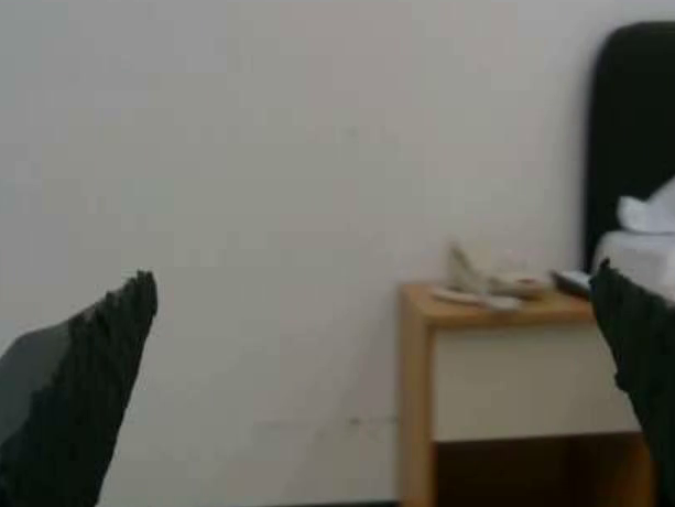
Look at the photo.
Work out how far point (x=53, y=164) is from the camera's viewpoint. Reply in plain English.
Looking through the camera, point (x=53, y=164) is about 1159 millimeters away.
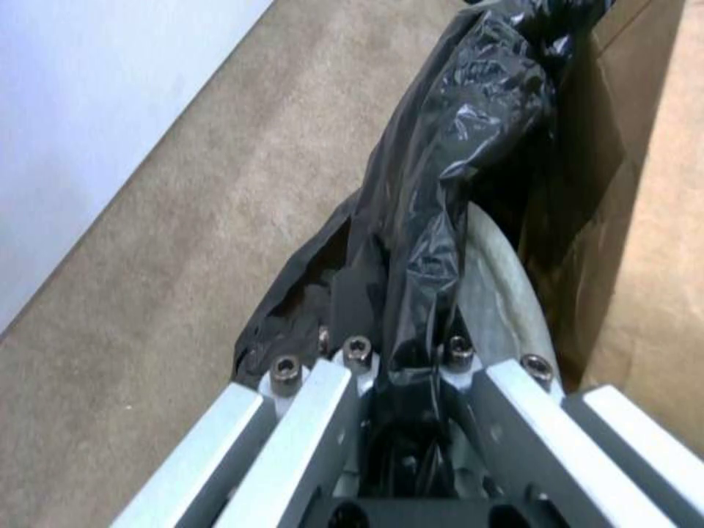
Work out how far point (x=188, y=115) is from the camera's viewpoint. Reply in plain English.
Looking through the camera, point (x=188, y=115) is about 660 millimeters away.
